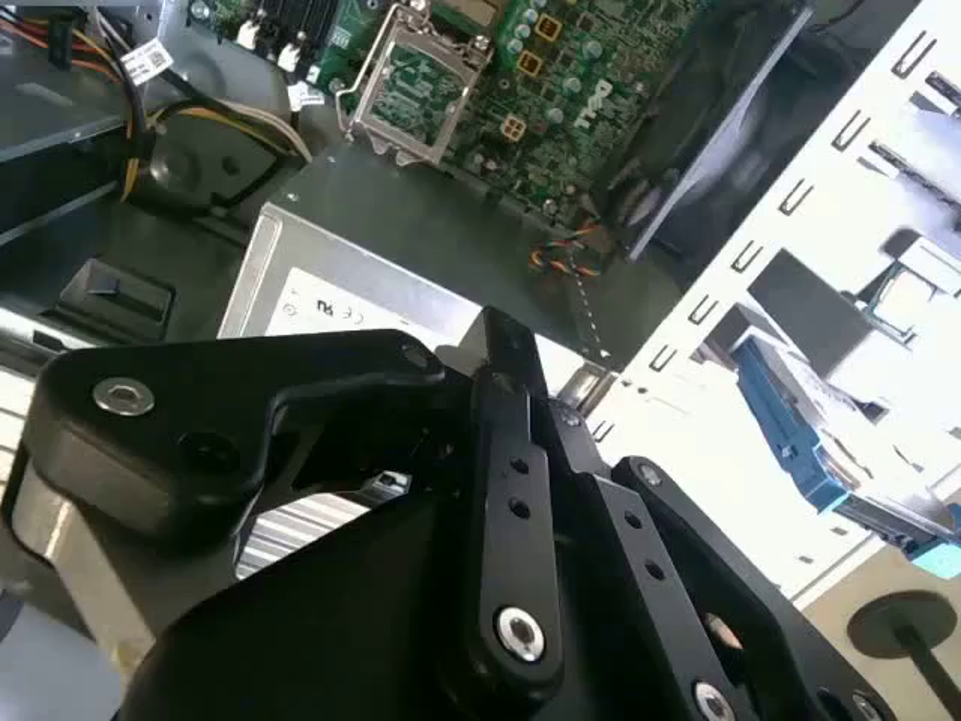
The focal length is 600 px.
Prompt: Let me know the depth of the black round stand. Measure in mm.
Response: 1842 millimetres

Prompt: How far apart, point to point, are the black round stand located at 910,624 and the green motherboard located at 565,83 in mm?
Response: 2238 millimetres

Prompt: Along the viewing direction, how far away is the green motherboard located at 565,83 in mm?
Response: 308 millimetres

